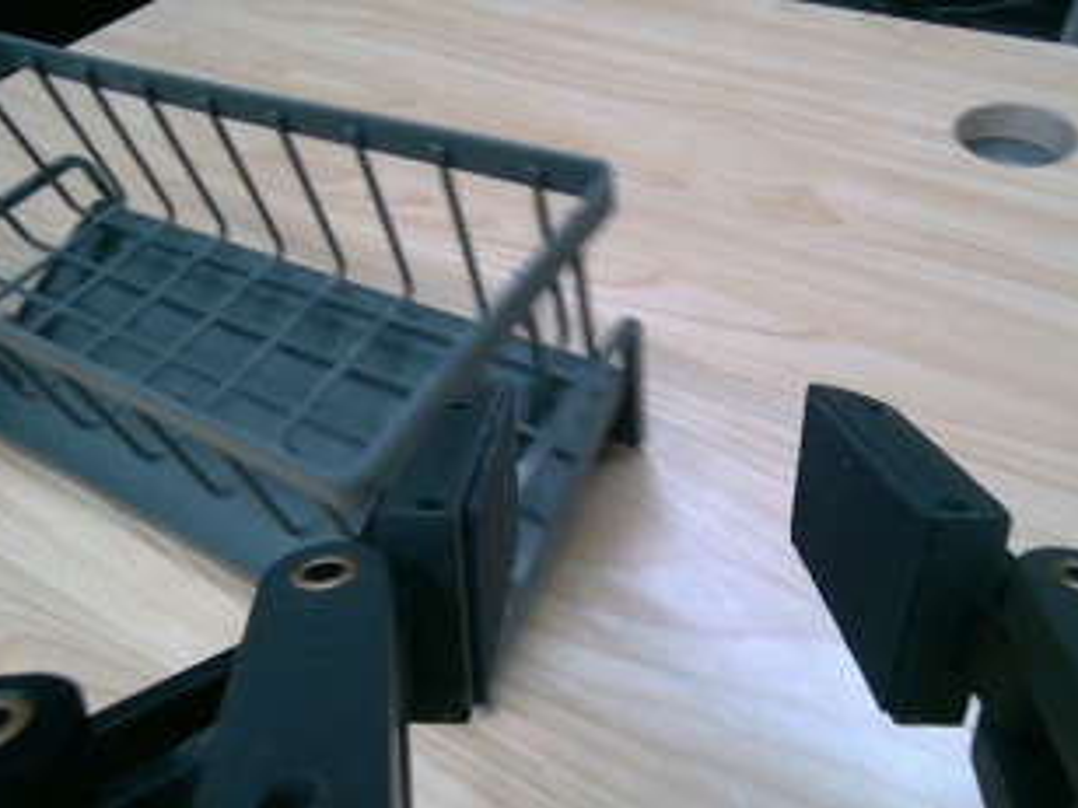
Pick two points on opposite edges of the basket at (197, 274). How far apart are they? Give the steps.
True size ≈ 12.5 cm
Edge pixels: (192, 539), (284, 100)
Size in pixels = √((284 - 192)² + (539 - 100)²) = 449 px
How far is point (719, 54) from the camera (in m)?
0.395
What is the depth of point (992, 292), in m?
0.269
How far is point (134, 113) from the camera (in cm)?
42.3
